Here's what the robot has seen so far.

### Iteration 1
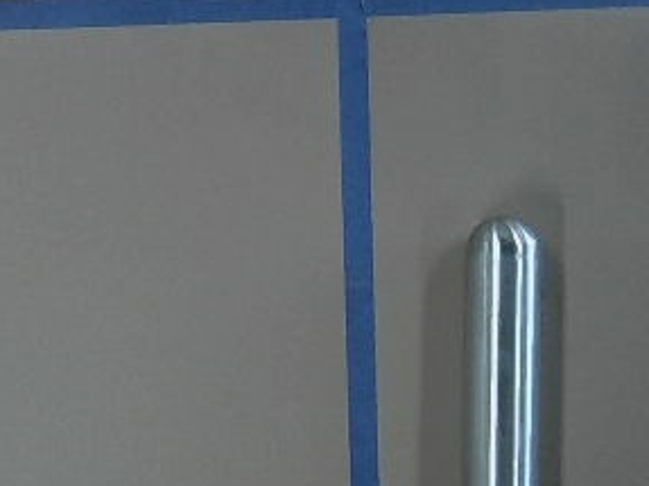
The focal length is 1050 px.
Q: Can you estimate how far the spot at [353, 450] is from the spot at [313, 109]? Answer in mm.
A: About 117 mm

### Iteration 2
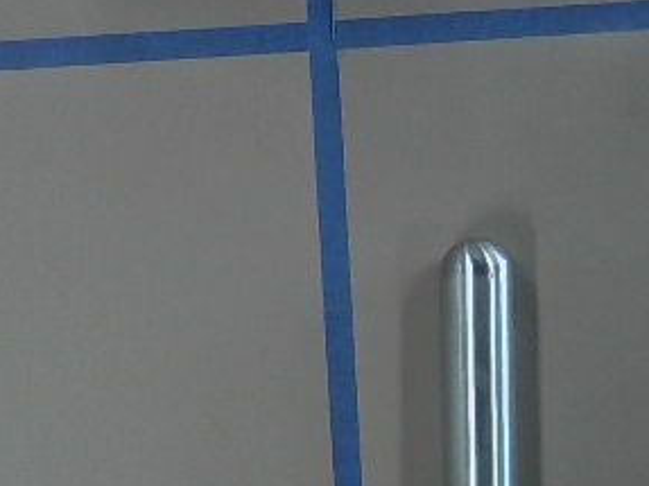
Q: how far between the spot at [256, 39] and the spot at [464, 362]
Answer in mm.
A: About 131 mm
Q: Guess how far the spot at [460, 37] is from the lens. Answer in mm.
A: About 368 mm

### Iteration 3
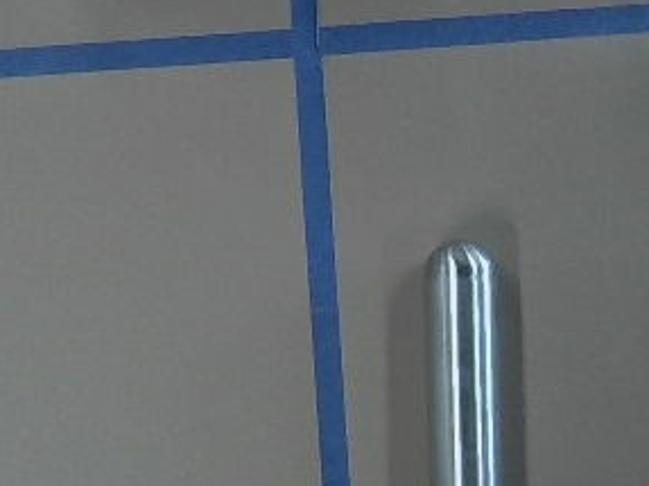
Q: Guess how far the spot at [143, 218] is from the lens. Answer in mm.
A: About 368 mm
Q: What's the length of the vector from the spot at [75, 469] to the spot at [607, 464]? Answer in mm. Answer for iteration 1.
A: About 183 mm
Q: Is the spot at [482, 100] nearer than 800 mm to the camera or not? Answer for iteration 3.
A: Yes
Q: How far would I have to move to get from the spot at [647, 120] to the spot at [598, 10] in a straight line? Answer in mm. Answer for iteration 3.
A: About 42 mm
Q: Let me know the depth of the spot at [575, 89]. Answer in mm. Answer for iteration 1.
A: About 359 mm
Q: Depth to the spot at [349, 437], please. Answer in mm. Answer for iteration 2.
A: About 366 mm
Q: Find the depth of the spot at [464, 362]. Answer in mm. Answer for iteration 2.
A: About 354 mm
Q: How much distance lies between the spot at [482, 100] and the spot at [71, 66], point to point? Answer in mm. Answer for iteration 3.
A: About 144 mm
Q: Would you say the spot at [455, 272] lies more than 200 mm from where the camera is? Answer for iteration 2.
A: Yes
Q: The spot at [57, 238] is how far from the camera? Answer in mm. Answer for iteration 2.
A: About 362 mm
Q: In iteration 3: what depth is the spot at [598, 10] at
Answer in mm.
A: About 375 mm
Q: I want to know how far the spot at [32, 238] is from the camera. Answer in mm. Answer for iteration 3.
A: About 367 mm
